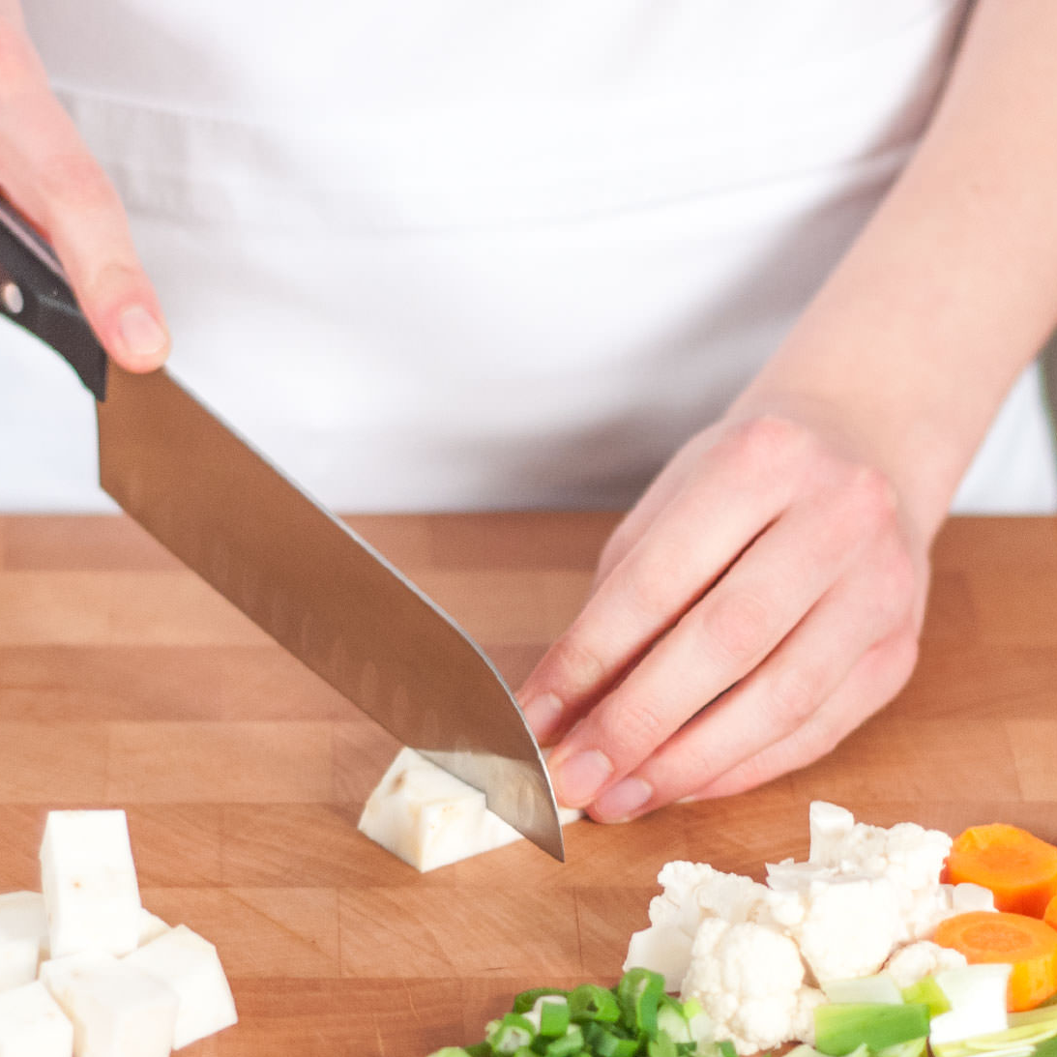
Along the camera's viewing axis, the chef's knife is seventy-seven centimetres out.
